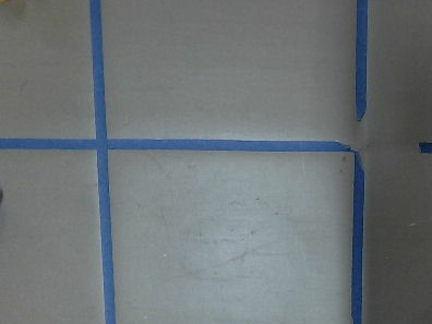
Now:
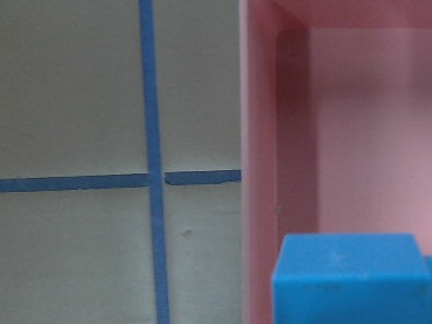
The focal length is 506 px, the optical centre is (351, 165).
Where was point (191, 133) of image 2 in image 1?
out of view
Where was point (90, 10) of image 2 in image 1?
out of view
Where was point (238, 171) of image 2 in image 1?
out of view
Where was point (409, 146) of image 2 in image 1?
out of view
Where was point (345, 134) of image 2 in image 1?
out of view
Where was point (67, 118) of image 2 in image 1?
out of view
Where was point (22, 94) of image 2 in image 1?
out of view
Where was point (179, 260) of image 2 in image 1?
out of view
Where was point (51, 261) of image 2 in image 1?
out of view
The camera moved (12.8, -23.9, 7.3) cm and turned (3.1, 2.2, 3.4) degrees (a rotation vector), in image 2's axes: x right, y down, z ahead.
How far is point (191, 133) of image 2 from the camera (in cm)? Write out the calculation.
Match in image 1: out of view, so can't triangulate
Depth ≈ 38.1 cm
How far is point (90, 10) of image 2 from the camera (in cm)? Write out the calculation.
Match in image 1: out of view, so can't triangulate
Depth ≈ 37.0 cm
